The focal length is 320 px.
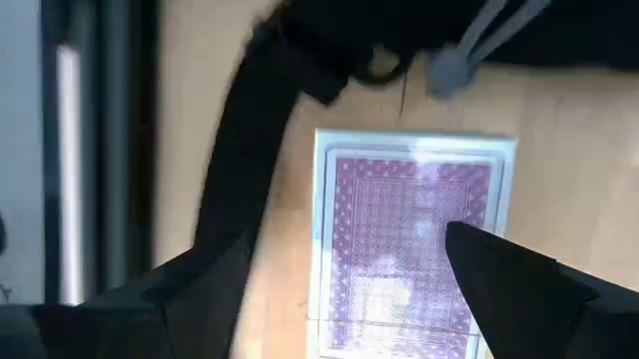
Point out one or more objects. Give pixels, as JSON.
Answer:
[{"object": "purple patterned card box", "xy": [410, 244]}]

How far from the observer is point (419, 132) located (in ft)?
0.407

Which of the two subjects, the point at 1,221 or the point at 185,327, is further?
the point at 1,221

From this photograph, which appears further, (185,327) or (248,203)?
(248,203)

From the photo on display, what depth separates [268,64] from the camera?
0.377 feet

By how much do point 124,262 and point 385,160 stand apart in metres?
0.114

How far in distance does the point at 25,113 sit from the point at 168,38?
0.221ft

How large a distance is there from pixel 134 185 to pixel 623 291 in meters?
0.152

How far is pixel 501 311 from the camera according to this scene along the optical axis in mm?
79

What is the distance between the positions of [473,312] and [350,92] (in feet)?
0.281

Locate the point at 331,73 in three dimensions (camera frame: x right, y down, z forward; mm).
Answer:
(3, -37, 108)

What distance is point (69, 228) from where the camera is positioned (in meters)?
0.135

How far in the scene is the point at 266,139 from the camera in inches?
5.03

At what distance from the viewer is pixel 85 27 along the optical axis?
4.52 inches

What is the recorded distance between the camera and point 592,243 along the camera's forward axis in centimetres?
12.6

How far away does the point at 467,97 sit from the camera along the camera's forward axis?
121 mm

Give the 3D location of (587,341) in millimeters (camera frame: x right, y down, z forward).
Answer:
(47, 28, 57)

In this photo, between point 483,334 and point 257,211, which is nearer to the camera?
point 483,334
